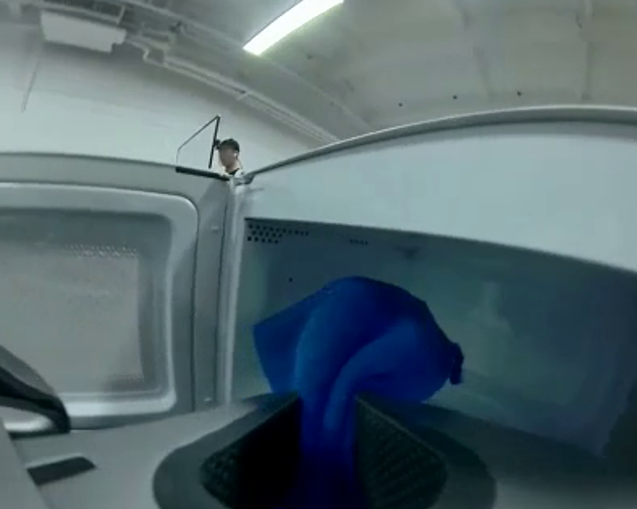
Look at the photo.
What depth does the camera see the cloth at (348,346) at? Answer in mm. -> 103
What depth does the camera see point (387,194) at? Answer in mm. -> 84
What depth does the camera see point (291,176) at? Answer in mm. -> 136
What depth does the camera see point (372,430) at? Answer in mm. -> 77
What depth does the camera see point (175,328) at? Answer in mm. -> 176
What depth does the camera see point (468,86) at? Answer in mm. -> 3255
